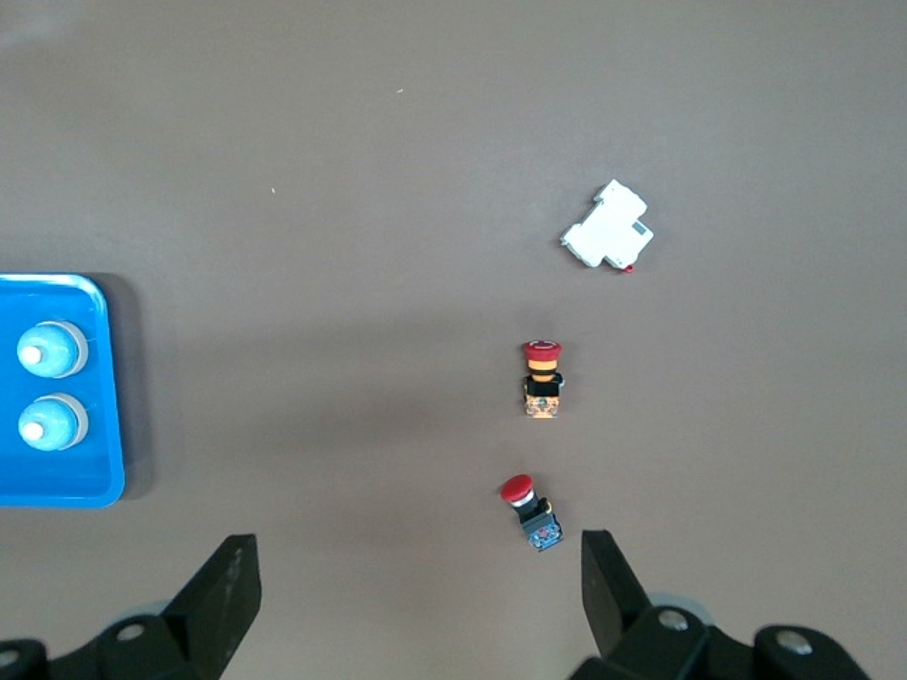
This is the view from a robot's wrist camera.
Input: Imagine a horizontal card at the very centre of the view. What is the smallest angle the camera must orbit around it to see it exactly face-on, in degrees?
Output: about 10°
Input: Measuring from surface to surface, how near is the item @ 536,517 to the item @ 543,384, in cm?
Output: about 6.9 centimetres
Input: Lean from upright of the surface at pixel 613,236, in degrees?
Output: about 88°
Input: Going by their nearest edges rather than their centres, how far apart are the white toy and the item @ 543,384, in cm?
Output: about 8.4 centimetres
